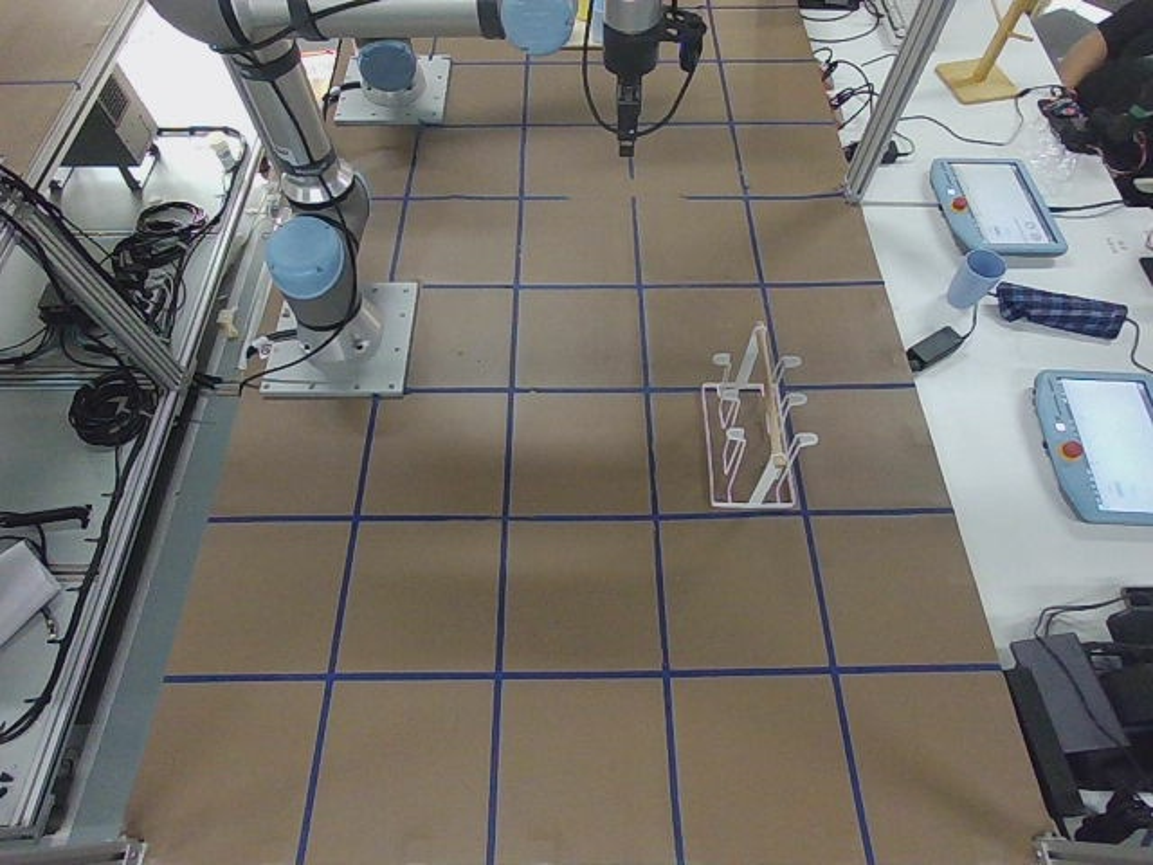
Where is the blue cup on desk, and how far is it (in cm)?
(979, 269), 130.1 cm
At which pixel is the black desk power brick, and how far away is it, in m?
(939, 343), 1.292 m
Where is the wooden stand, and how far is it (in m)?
(970, 81), 1.711 m
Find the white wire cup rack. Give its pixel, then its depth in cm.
(752, 453), 111.5 cm
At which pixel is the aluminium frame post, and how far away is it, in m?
(925, 35), 1.101 m
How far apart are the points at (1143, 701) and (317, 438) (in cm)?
126.9
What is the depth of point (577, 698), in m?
0.93
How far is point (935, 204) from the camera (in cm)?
149.1
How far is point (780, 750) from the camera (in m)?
0.89
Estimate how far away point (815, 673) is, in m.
0.94
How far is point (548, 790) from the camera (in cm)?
87.2
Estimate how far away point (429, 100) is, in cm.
156.1
